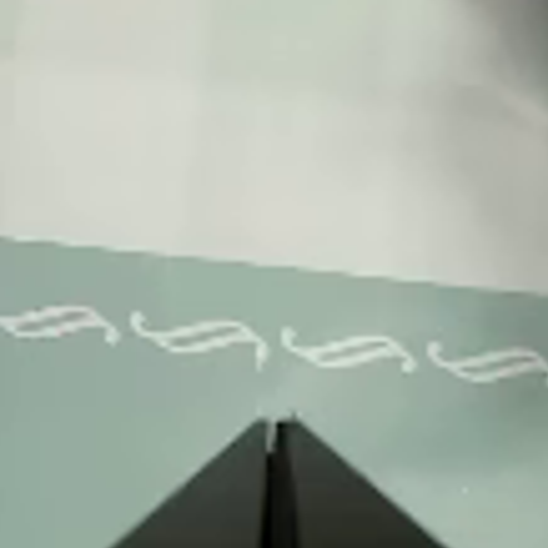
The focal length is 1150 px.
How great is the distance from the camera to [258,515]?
0.530 feet

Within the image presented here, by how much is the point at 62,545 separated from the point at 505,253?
13.4 cm

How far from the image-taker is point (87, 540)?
0.980 ft

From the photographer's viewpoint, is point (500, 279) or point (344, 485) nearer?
point (344, 485)

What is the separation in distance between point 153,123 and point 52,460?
0.296 ft

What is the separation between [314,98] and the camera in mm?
261

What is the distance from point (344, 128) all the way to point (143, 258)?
0.056 meters

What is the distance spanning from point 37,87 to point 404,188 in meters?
0.087

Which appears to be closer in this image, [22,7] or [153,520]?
[153,520]

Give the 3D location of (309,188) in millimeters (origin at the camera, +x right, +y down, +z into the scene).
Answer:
(8, -20, 268)

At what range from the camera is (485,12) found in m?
0.257

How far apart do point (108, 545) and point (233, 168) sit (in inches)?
4.17

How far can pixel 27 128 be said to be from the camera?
260 millimetres

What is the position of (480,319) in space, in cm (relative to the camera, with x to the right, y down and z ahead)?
(5.0, 1.1, 28.2)

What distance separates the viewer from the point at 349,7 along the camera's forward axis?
10.03 inches

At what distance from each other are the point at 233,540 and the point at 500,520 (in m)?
0.172

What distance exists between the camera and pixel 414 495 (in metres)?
0.299

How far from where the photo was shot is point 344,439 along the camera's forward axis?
292 mm

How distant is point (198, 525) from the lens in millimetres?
150

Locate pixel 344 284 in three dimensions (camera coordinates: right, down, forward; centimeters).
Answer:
(1.7, 0.2, 27.7)

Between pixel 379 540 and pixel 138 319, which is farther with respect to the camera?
pixel 138 319
